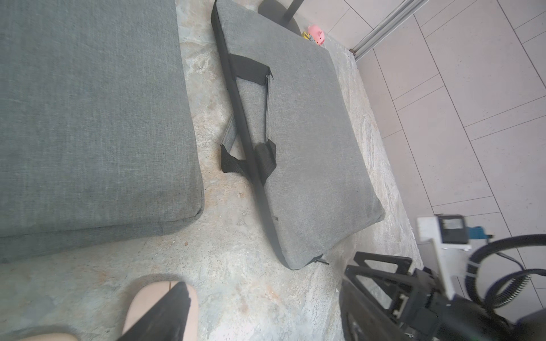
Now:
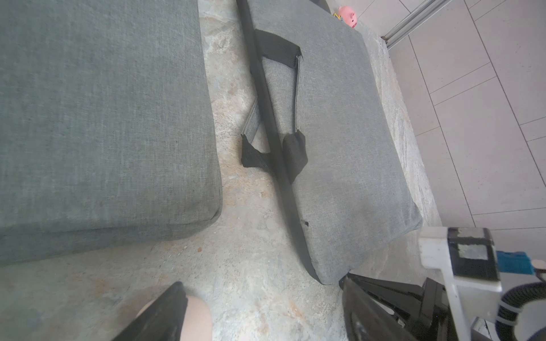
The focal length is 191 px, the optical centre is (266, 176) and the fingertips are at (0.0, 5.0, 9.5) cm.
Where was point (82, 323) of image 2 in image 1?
[88, 306]
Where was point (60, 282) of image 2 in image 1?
[68, 273]
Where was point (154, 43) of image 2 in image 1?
[142, 71]
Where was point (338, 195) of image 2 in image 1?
[304, 193]
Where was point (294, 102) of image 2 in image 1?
[265, 115]
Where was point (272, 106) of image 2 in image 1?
[246, 120]
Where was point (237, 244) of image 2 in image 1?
[219, 238]
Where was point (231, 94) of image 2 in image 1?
[210, 109]
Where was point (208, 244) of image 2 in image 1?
[193, 238]
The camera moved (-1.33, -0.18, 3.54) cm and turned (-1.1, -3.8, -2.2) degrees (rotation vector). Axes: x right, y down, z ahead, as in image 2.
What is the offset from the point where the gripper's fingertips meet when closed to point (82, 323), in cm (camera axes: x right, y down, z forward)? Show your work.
Match in image 1: (88, 306)
Lens distortion: small
Corrected for the turn = (88, 306) rotated by (1.1, 3.8, 2.2) degrees = (108, 287)
Parallax in y = 287 - 323 = -36 px
Pixels from centre = 287 - 176 = 111 px
Depth = (focal length * move down - pixels from centre * move ahead) / parallax = (191 * (-0.18) - 111 * 3.54) / (-36) = (-34.38 - 392.94) / (-36) = -427.32 / (-36) = 11.9 cm
Right of the camera: about -11.6 cm
Down from the camera: about 8.6 cm
Offset = (right, down, depth) - fingertips = (-11.6, 8.6, 11.9) - (0.0, 5.0, 9.5) = (-11.6, 3.6, 2.4) cm
Would closing now pinch that exact spot? no
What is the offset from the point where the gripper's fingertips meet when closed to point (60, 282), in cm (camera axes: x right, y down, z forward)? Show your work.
Match in image 1: (68, 273)
Lens distortion: small
Corrected for the turn = (68, 273) rotated by (1.1, 3.8, 2.2) degrees = (91, 256)
Parallax in x = 91 - 60 = 31 px
Pixels from centre = 91 - 266 = -175 px
Depth = (focal length * move right - pixels from centre * move ahead) / parallax = (191 * (-1.33) - (-175) * 3.54) / 31 = (-254.03 - (-619.5)) / 31 = 365.47 / 31 = 11.8 cm
Right of the camera: about -12.8 cm
Down from the camera: about 6.2 cm
Offset = (right, down, depth) - fingertips = (-12.8, 6.2, 11.8) - (0.0, 5.0, 9.5) = (-12.8, 1.2, 2.3) cm
Would closing now pinch that exact spot? no
